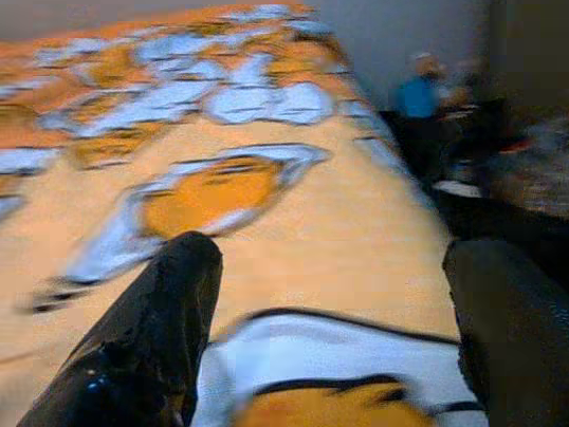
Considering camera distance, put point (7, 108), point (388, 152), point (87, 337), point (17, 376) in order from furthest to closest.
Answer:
point (7, 108) → point (388, 152) → point (17, 376) → point (87, 337)

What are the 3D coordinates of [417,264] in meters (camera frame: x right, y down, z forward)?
(0.098, 0.038, 0.318)

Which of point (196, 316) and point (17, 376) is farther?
point (17, 376)

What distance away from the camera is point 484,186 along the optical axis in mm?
969

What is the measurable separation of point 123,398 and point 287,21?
3.374 feet

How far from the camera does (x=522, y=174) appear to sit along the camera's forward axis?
0.910m

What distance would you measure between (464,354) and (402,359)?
0.189 metres

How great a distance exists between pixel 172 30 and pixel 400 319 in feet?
3.390

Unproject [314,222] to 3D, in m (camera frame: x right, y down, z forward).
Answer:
(0.025, 0.008, 0.358)

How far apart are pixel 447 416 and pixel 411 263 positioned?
10.6 cm

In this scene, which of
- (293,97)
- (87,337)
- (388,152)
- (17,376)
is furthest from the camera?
(293,97)

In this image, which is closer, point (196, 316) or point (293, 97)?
point (196, 316)

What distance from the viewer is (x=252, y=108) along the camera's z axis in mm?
577

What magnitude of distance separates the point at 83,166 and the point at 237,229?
0.887 feet

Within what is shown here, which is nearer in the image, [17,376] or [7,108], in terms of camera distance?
[17,376]

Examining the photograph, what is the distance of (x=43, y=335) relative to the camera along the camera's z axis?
0.313m

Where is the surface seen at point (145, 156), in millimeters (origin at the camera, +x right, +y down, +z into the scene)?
(-162, -65, 515)

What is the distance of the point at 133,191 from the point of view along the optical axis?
0.441 metres

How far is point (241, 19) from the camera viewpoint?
1094 mm

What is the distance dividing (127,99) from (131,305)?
0.719 metres

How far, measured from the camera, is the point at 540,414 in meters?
0.065

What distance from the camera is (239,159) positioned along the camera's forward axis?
0.459 m

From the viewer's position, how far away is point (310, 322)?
0.286m
